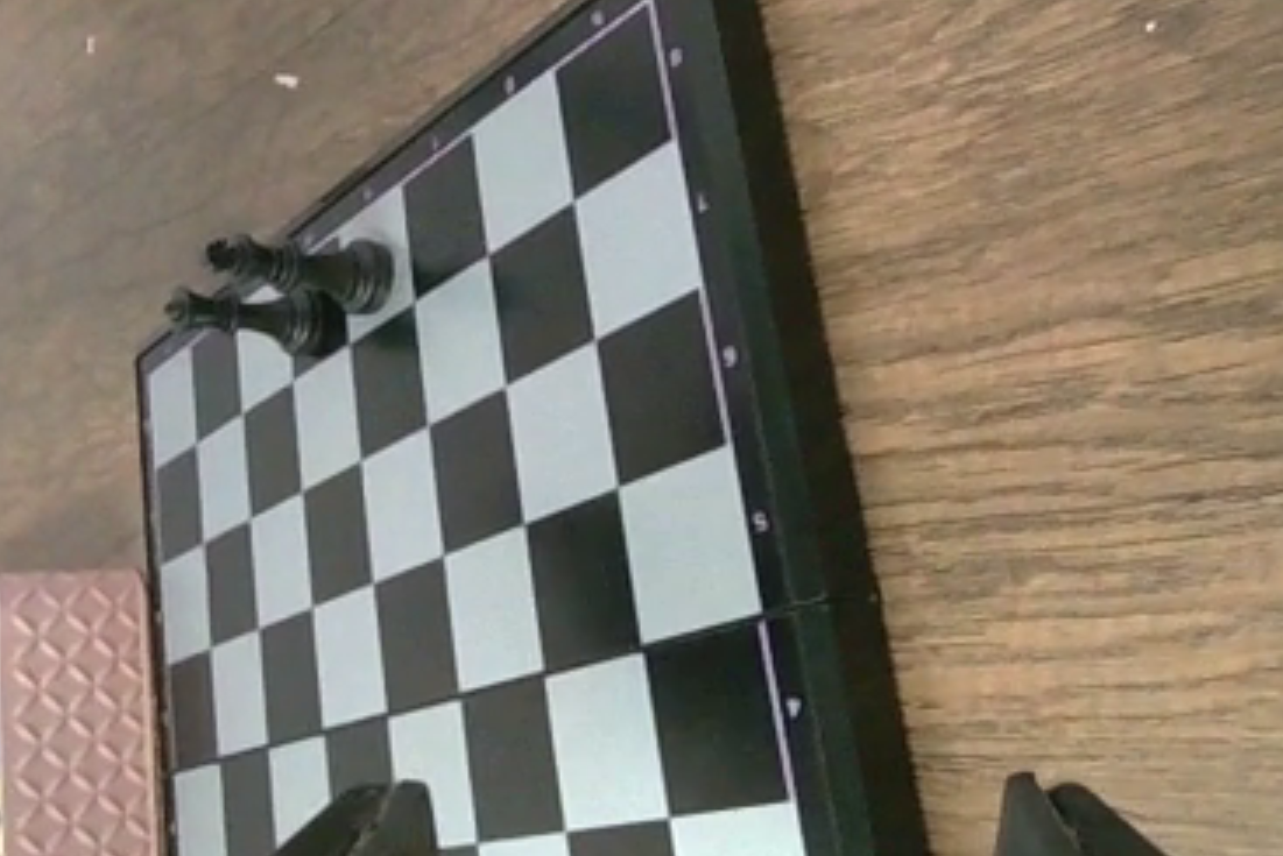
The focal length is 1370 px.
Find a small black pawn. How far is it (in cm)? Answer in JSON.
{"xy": [354, 277], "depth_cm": 34.1}
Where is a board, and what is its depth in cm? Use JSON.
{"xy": [515, 550], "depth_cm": 29.9}
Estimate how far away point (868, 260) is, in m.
0.255
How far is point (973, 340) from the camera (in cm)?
23.7
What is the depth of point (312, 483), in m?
0.366
